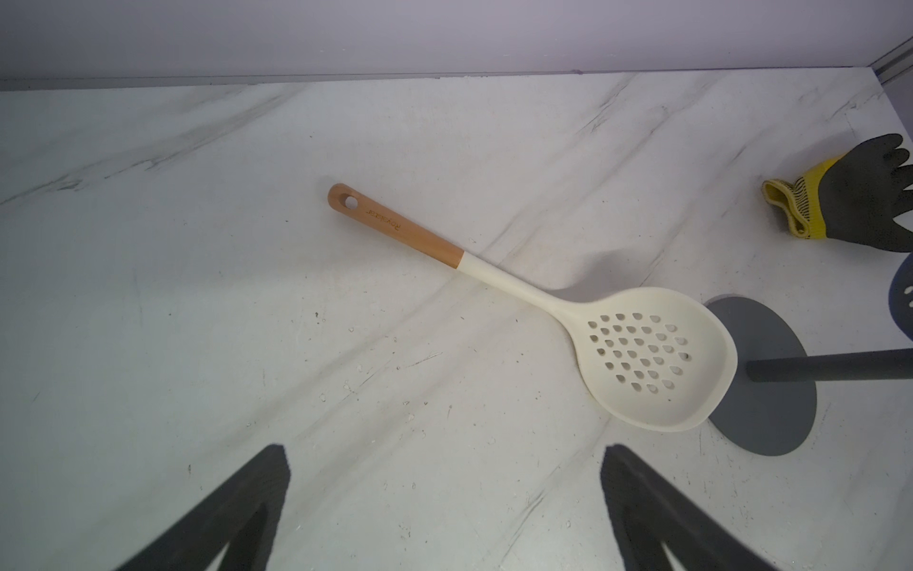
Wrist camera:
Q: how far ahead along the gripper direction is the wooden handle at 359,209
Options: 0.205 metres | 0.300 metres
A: 0.205 metres
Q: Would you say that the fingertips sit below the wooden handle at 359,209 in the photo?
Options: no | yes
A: yes
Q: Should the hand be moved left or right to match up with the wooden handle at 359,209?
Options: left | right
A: left
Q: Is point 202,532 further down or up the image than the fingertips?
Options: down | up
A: down
